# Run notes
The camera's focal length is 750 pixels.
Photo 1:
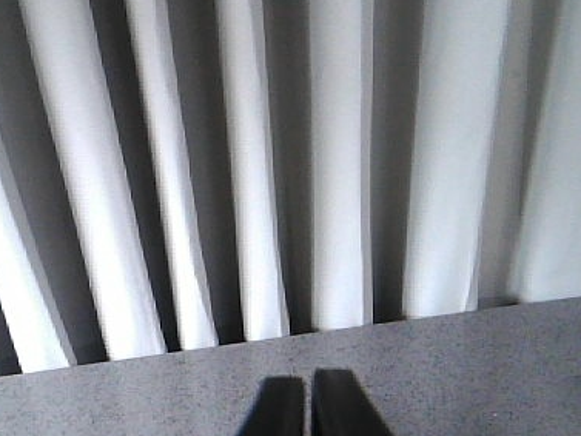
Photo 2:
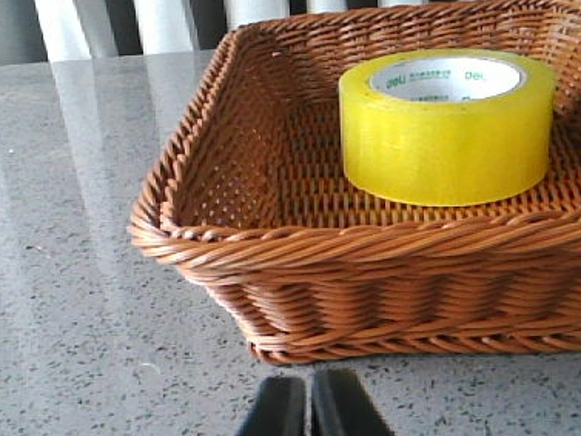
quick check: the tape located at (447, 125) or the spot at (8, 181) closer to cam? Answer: The tape located at (447, 125).
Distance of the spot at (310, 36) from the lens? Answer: About 0.527 meters.
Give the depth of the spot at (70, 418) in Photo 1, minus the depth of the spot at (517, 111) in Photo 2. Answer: 0.396 meters.
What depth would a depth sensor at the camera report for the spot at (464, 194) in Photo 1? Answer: About 0.757 meters.
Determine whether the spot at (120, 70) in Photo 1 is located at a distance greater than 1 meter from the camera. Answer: No.
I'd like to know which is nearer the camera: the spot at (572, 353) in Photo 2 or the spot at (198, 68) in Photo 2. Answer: The spot at (572, 353) in Photo 2.
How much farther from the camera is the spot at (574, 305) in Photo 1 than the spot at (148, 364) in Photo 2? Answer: 0.549 meters.
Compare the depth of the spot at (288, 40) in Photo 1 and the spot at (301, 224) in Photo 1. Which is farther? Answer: The spot at (301, 224) in Photo 1.
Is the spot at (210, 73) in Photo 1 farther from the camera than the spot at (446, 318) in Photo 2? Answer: Yes.
